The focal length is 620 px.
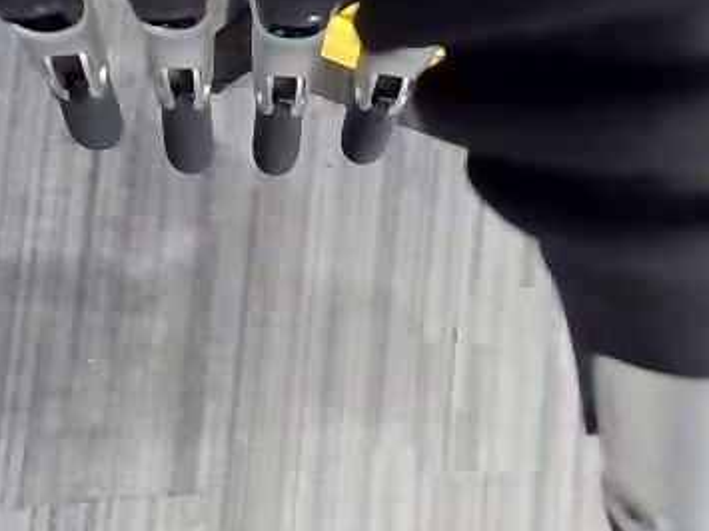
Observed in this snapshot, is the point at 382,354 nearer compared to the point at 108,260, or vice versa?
the point at 108,260

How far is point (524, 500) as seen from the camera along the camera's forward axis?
0.954 m

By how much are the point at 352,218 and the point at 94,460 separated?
0.387 meters

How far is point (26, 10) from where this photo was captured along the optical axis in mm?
102

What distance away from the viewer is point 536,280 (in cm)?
97.7

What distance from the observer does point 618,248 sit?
6.8 cm

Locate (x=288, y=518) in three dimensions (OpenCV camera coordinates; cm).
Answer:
(-7.3, 28.2, 69.0)

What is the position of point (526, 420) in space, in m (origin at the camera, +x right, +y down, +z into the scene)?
(0.246, 0.227, 0.957)

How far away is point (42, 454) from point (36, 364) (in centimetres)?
8.4

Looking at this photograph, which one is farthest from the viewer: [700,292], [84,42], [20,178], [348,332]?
[348,332]

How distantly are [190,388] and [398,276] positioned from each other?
300mm

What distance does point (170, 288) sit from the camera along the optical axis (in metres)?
0.609

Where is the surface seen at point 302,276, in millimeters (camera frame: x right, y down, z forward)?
(-58, 13, 702)

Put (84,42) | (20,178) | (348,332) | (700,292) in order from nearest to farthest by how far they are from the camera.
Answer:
(700,292) < (84,42) < (20,178) < (348,332)

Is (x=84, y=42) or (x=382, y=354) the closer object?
(x=84, y=42)

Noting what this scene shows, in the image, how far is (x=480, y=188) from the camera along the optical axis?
0.283 feet

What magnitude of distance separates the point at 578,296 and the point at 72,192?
21.98 inches

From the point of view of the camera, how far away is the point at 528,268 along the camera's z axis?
0.961 m

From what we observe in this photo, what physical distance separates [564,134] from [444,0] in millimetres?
17

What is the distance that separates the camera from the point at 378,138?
0.605 ft

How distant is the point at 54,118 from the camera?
1.797 feet

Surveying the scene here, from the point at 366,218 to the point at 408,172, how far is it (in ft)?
0.295
